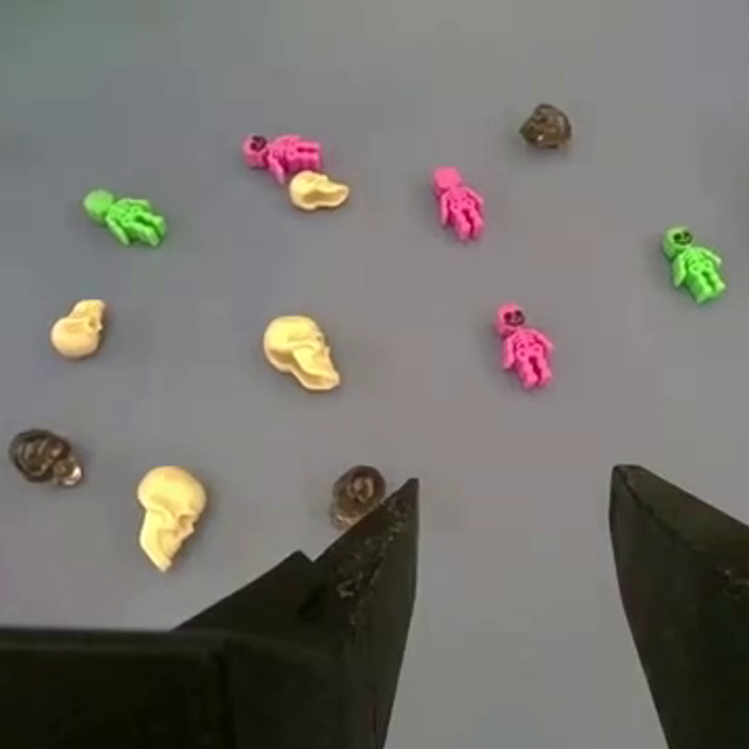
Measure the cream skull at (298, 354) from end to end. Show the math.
Actual span ~ 2.9 cm
Edge pixels: (286, 317), (310, 390)
Span in pixels = sqrt((310 - 286)**2 + (390 - 317)**2) = 77 px
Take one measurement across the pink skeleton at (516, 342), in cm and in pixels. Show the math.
Actual span ~ 3.2 cm
Edge pixels: (495, 318), (549, 379)
Span in pixels = sqrt((549 - 495)**2 + (379 - 318)**2) = 81 px
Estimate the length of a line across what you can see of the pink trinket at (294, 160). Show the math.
Actual span ~ 3.4 cm
Edge pixels: (246, 160), (321, 160)
Span in pixels = 321 - 246 = 75 px
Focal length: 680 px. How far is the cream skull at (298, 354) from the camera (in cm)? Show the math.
Distance = focal length * actual span / span in pixels = 680 * 2.9 / 77 = 25.6 cm
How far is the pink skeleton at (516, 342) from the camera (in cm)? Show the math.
Distance = focal length * actual span / span in pixels = 680 * 3.2 / 81 = 26.9 cm
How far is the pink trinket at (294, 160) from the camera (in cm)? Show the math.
Distance = focal length * actual span / span in pixels = 680 * 3.4 / 75 = 30.8 cm
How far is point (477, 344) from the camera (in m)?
0.28
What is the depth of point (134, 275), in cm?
27.8
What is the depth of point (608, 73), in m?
0.34
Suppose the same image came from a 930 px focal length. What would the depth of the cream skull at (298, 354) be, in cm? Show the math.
Distance = focal length * actual span / span in pixels = 930 * 2.9 / 77 = 35.0 cm
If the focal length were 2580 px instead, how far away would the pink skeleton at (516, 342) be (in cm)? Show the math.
Distance = focal length * actual span / span in pixels = 2580 * 3.2 / 81 = 101.9 cm
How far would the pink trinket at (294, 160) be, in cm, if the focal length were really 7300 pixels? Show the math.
Distance = focal length * actual span / span in pixels = 7300 * 3.4 / 75 = 330.9 cm
